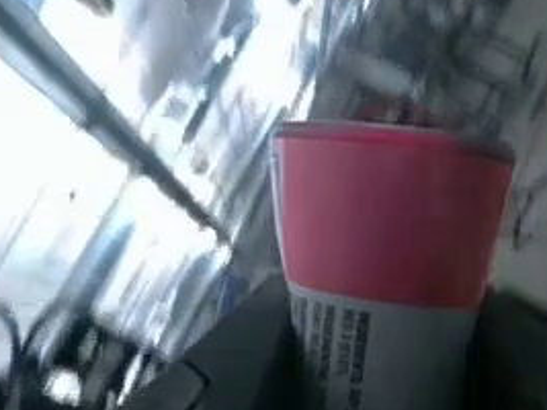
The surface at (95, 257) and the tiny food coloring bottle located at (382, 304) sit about 392.4 cm from each other.
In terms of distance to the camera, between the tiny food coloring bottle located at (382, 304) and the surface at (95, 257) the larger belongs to the surface at (95, 257).
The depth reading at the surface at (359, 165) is 7.3 cm.
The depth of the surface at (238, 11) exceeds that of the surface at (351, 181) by 430.8 cm.
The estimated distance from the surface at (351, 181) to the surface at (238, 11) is 449.9 cm.
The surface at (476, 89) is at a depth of 516.4 cm.
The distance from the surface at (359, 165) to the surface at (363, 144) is 0.2 cm.
